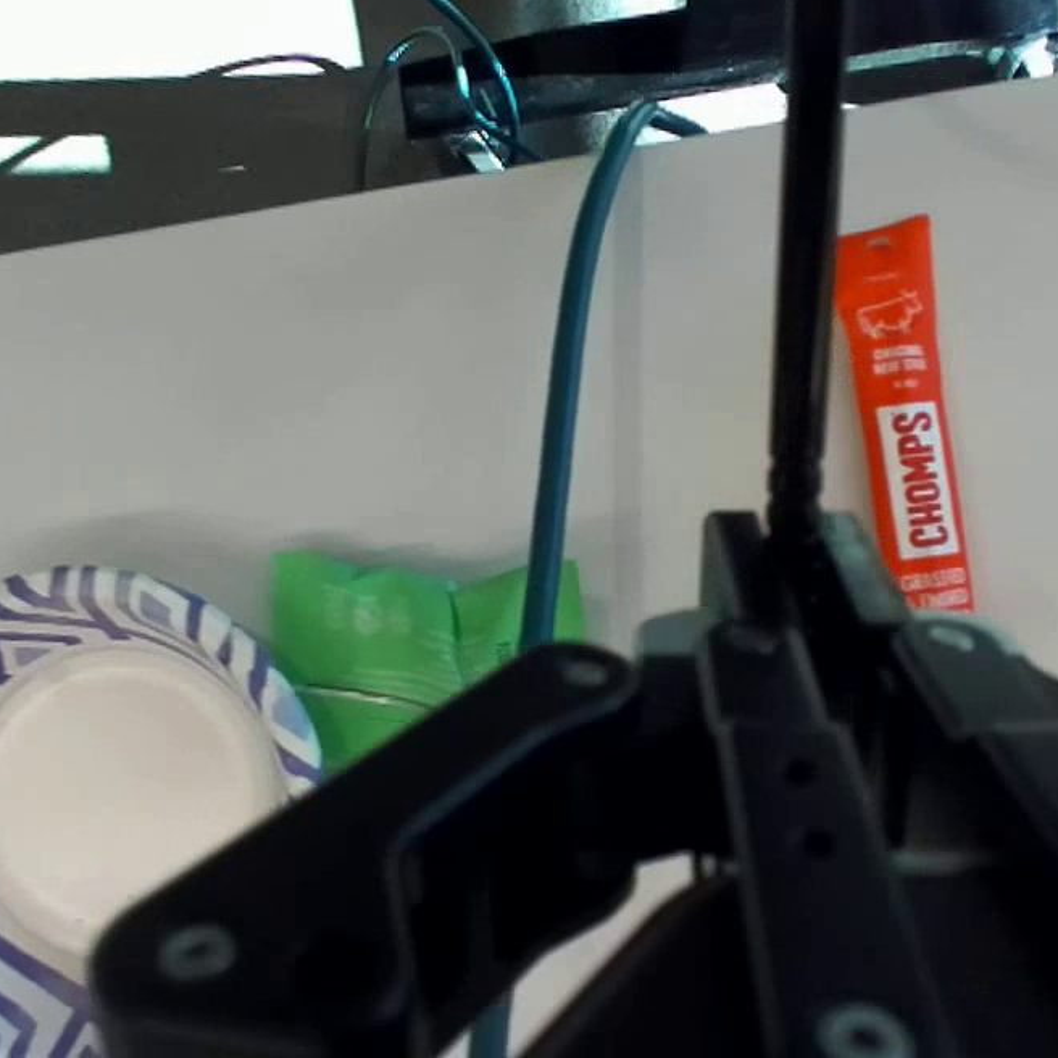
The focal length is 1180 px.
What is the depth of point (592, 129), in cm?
119.9
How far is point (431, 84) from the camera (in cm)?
112.0
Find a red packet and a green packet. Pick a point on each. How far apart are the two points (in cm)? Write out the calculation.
Red packet: pixel (886, 257), depth ≈ 35.9 cm
Green packet: pixel (392, 636), depth ≈ 35.2 cm
Gap across the image ≈ 18.7 cm
Depth gap = 35.9 - 35.2 = 0.7 cm
Total distance = sqrt(gap across the image^2 + depth gap^2) = sqrt(18.7^2 + 0.7^2) = 18.7 cm
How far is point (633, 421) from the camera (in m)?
0.368
